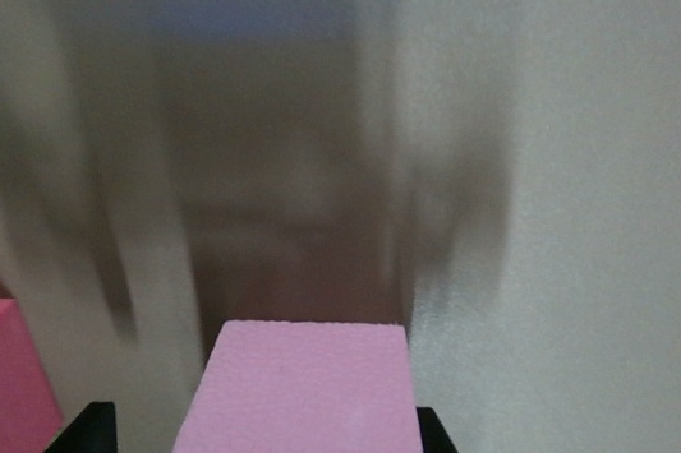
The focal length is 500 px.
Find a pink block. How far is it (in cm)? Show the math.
Location: (297, 451)
Endpoints: (179, 433), (418, 433)
Size in the image = 418 - 179 = 239 px
Real size ≈ 6.0 cm
Depth = focal length × real size / size in the image = 500 × 6.0 / 239 = 12.6 cm
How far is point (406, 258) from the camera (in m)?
0.152
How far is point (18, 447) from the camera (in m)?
0.173
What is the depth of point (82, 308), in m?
0.175
